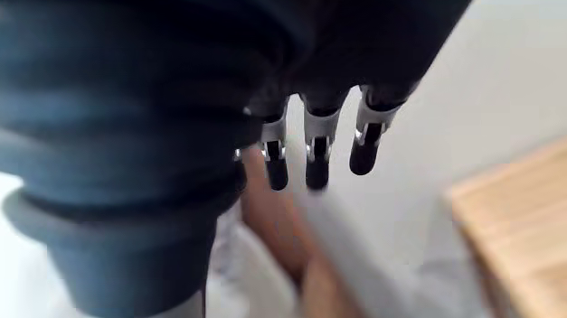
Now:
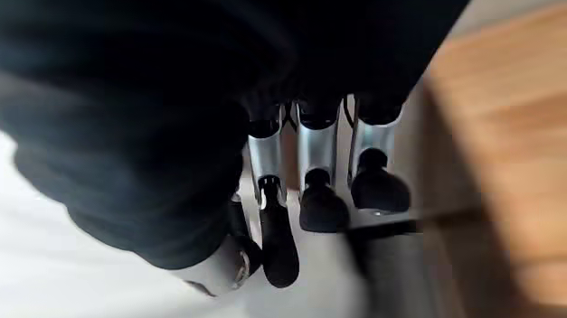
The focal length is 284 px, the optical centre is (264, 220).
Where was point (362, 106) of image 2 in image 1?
on the gripper
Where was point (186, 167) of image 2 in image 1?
on the gripper
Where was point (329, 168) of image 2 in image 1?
moved
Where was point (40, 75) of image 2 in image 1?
on the gripper
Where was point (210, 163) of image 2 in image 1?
on the gripper
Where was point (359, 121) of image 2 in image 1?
on the gripper
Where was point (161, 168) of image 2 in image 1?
on the gripper
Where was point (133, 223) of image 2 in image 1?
on the gripper
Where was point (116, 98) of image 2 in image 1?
on the gripper
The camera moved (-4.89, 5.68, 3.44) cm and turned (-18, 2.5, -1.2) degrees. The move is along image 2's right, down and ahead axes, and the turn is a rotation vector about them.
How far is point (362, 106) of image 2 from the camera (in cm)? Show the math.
Same point in image 1: it moves with the camera, so can't triangulate
Depth by eye ~ 11.7 cm
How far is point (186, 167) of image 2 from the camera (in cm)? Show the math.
Same point in image 1: it moves with the camera, so can't triangulate
Depth by eye ~ 6.5 cm
